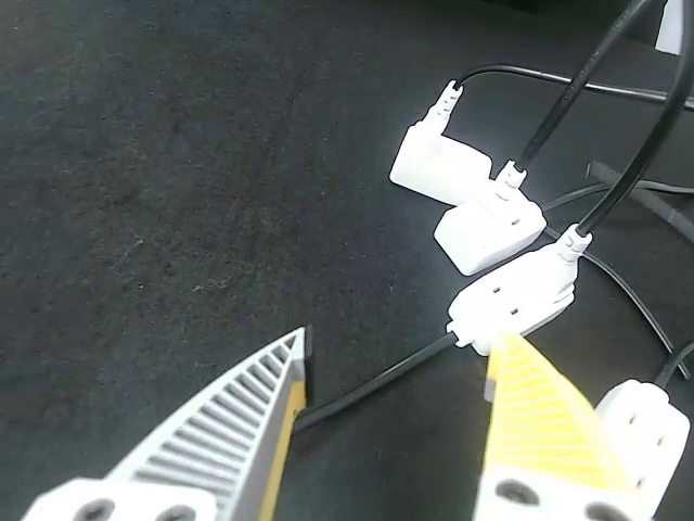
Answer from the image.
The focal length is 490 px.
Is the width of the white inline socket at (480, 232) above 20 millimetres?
Yes
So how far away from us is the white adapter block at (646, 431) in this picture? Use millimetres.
Approximately 189 millimetres
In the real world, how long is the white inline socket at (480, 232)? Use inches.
Approximately 2.0 inches
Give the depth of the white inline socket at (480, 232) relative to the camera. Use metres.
Approximately 0.228 metres
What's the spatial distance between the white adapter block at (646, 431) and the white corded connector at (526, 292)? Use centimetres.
Approximately 6.8 centimetres
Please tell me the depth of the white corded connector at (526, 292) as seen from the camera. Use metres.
Approximately 0.211 metres
